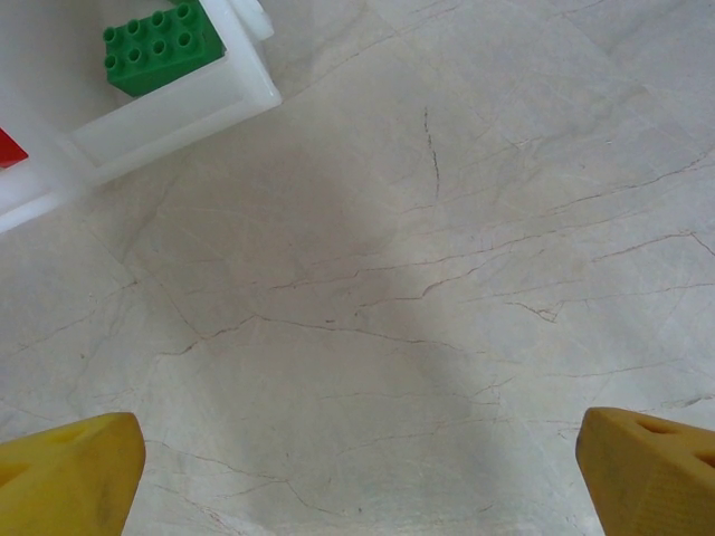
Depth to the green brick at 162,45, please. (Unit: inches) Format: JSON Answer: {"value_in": 9.3}
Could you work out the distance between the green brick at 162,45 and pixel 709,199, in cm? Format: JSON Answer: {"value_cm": 27.2}
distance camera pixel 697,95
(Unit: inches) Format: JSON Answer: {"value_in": 7.1}
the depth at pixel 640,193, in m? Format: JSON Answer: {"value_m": 0.184}
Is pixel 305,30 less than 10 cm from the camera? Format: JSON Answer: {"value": false}
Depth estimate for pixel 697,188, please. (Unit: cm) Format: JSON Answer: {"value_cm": 17.8}
